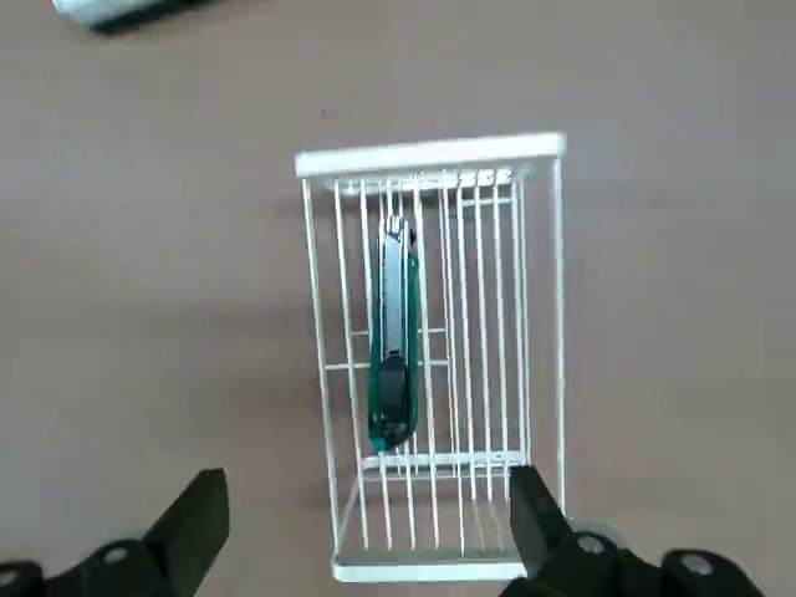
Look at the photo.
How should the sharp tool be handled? Grip the handle, avoid the blade
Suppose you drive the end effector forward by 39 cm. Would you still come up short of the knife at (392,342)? No
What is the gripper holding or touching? Possibly the white wire rack's lower right corner
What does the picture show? A green and black utility knife rests on a white wire rack or basket above a plain brownish surface, with black gripper fingers at the bottom edge.
